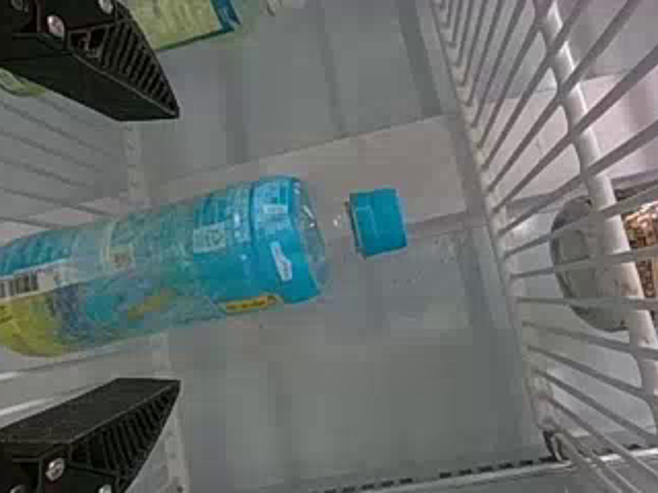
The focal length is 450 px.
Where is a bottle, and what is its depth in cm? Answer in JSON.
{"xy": [216, 255], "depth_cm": 19.2}
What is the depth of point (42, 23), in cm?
11.1
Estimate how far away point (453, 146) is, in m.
0.365
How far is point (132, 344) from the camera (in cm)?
33.9
